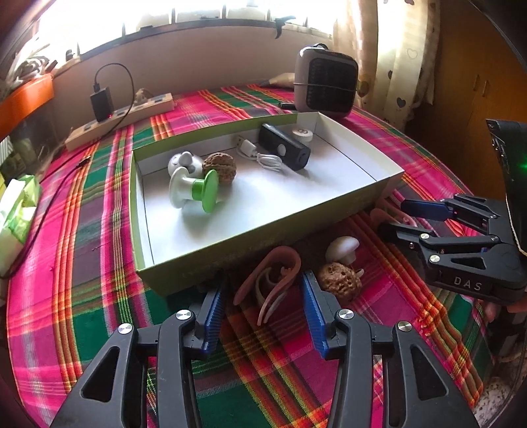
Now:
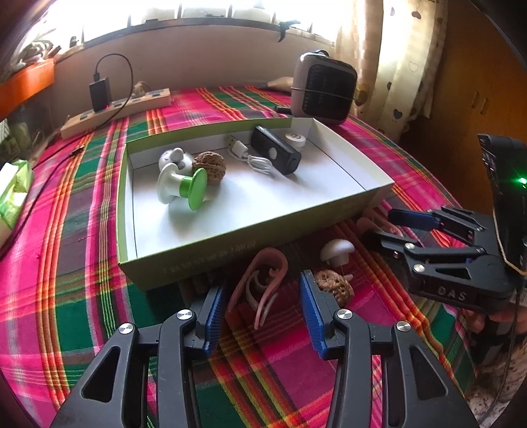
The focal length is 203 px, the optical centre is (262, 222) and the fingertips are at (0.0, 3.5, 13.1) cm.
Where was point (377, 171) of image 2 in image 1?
[386, 161]
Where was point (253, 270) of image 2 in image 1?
[262, 269]
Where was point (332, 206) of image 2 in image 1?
[344, 200]
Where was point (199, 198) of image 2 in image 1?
[212, 200]
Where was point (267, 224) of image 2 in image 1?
[283, 221]
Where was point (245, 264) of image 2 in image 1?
[255, 264]
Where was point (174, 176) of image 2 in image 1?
[185, 179]
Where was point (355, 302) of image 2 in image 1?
[374, 293]
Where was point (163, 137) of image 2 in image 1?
[170, 141]
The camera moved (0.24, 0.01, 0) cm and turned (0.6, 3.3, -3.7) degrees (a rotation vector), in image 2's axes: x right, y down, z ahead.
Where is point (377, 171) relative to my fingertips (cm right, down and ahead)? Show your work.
In image 1: (386, 161)
Lens distortion: too large to triangulate
Estimated depth ~ 18.9 cm
Right of the camera ~ 12.4 cm
Down from the camera ~ -5.4 cm
From the fingertips = (right, down, depth) - fingertips = (12.4, -5.4, 18.9) - (0.0, 3.5, 13.1) = (12.4, -8.9, 5.8) cm
Would the fingertips close on that exact spot? no
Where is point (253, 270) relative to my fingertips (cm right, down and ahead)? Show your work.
In image 1: (262, 269)
Lens distortion: small
Corrected for the turn = (262, 269) rotated by (-0.6, -3.3, 3.7) degrees = (247, 271)
Shift in x = 247 - 253 = -6 px, too small to triangulate
Estimated depth ~ 12.2 cm
Right of the camera = (x - centre x) * depth / focal length = (253 - 262) * 12.2 / 203 = -0.5 cm
Down from the camera = (y - centre y) * depth / focal length = (270 - 222) * 12.2 / 203 = 2.9 cm
From the fingertips = (right, down, depth) - fingertips = (-0.5, 2.9, 12.2) - (0.0, 3.5, 13.1) = (-0.5, -0.6, -0.9) cm
Would the fingertips close on that exact spot? yes
